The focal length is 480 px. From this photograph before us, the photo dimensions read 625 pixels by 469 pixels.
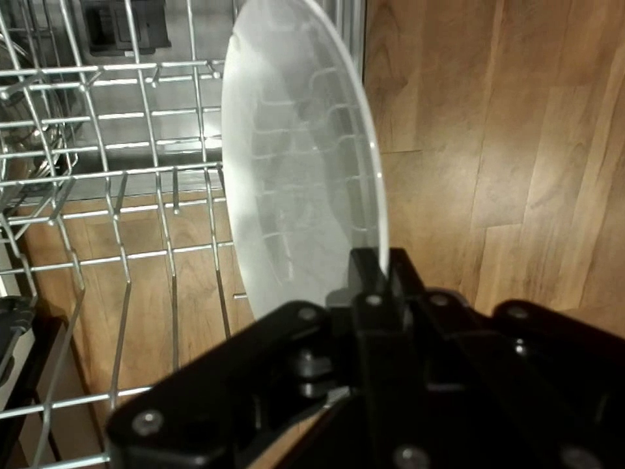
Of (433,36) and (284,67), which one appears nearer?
(284,67)

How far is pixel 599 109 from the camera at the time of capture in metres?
1.160

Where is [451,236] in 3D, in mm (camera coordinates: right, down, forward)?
(353, 4, 1228)

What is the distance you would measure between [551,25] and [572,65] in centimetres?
11.1

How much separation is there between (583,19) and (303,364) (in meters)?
1.212

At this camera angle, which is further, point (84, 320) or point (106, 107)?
point (84, 320)

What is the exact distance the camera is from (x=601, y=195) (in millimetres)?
1271

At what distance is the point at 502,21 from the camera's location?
1.018 m

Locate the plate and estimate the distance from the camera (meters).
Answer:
(299,163), 0.224 meters

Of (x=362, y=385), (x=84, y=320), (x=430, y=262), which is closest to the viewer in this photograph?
(x=362, y=385)

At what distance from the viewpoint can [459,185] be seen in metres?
1.168

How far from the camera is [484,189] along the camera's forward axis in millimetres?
1189

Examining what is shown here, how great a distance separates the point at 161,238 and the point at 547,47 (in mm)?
951

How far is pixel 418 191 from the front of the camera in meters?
1.151

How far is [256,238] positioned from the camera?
0.267 m

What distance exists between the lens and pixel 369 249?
6.49 inches

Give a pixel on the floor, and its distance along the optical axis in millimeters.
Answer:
(482, 163), 1155 millimeters

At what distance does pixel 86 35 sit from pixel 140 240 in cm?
48.0

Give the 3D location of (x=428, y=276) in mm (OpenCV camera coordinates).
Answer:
(305, 111, 1267)
